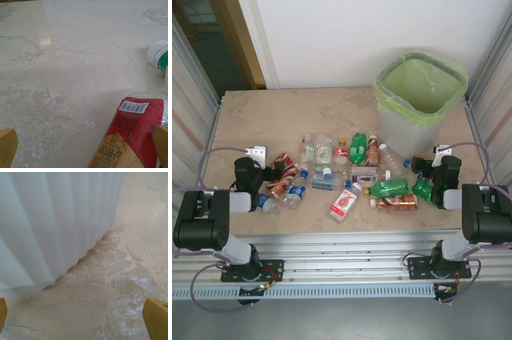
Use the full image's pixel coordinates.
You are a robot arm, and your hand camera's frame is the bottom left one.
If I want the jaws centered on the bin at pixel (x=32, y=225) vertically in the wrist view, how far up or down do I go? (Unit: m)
up by 0.05
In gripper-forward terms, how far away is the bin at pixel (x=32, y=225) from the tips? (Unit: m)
0.01
